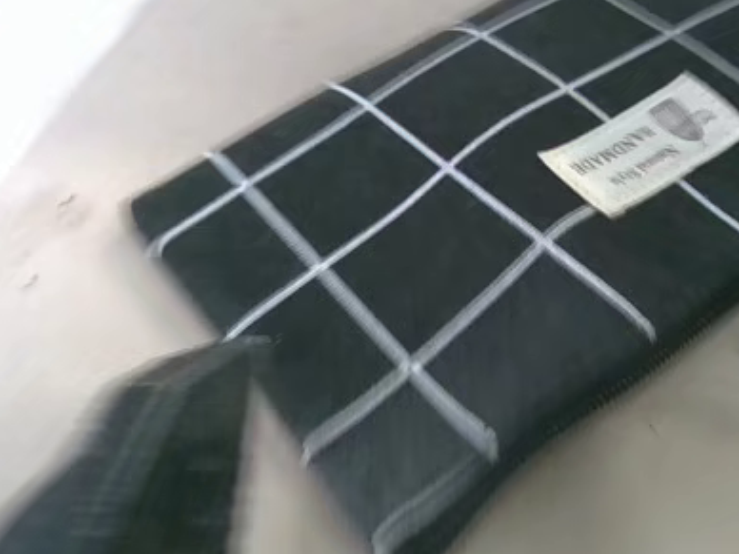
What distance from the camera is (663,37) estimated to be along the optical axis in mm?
199

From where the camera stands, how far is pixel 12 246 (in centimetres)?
20.7

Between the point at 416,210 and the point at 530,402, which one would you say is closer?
the point at 530,402

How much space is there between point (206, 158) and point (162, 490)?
13.7 cm

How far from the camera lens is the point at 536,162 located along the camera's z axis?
0.175m

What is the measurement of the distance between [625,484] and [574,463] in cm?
1.1

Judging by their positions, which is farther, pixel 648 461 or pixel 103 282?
pixel 103 282

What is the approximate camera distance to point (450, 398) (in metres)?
0.140

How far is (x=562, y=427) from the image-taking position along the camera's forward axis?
13.9 cm

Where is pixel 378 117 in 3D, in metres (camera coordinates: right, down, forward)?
(0.002, -0.040, 0.192)

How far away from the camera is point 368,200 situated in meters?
0.175

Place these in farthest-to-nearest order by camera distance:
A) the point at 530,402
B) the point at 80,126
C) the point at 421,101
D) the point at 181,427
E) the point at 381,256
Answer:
the point at 80,126, the point at 421,101, the point at 381,256, the point at 530,402, the point at 181,427

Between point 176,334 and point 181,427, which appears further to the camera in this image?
point 176,334

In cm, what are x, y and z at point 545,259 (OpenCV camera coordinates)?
(3.7, -0.4, 15.8)

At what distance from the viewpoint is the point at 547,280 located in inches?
6.08

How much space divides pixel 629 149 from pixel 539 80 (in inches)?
1.28

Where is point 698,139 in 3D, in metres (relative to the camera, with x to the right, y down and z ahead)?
(0.078, -0.033, 0.174)

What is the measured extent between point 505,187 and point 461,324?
39 millimetres

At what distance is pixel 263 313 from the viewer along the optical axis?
0.523ft

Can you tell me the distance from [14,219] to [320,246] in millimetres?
97

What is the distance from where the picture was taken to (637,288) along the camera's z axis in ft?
0.494

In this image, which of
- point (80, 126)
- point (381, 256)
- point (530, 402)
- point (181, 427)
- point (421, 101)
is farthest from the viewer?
point (80, 126)
